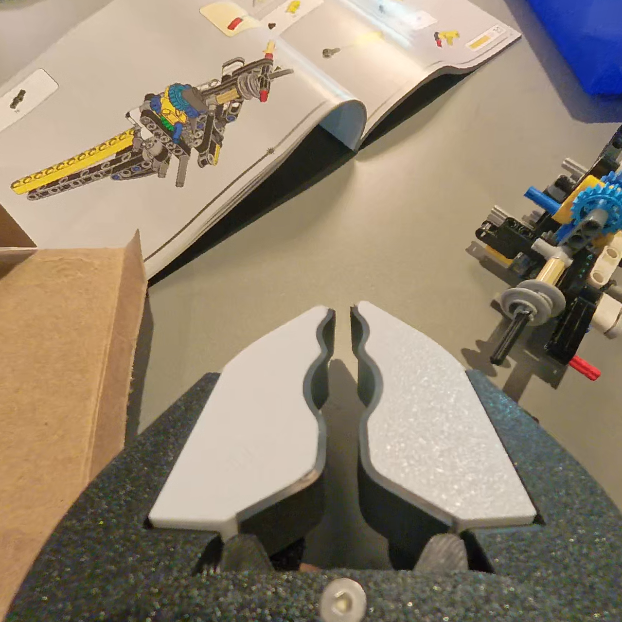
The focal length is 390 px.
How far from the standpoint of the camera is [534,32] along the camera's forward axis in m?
0.302

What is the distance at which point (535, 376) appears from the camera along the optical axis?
0.550 feet

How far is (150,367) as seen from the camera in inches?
6.35

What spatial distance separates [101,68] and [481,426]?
23.3cm

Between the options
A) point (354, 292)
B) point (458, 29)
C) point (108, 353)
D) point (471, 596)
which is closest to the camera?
point (471, 596)

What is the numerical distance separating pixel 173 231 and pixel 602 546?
17.7 cm

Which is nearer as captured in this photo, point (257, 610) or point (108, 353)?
point (257, 610)

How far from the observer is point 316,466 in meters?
0.070

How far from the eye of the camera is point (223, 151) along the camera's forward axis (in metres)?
0.187

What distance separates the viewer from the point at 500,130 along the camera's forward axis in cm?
24.6

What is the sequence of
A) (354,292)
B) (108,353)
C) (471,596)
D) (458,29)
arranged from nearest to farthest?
(471,596) → (108,353) → (354,292) → (458,29)

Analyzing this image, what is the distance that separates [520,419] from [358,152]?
0.188 meters

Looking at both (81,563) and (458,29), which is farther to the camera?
(458,29)

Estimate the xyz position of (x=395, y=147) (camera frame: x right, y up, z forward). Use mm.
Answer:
(50, 94, 231)

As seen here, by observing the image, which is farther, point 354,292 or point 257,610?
point 354,292

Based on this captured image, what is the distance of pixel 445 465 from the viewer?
0.224 ft

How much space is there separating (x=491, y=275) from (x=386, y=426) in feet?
0.474

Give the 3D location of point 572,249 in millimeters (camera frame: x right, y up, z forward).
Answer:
(106, 25, 152)

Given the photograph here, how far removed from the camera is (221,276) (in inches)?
7.21

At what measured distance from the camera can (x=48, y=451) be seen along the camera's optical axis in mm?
140

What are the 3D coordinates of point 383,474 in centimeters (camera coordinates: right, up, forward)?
(1.3, -3.0, 6.8)

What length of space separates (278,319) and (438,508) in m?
0.122

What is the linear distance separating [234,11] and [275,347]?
0.629ft
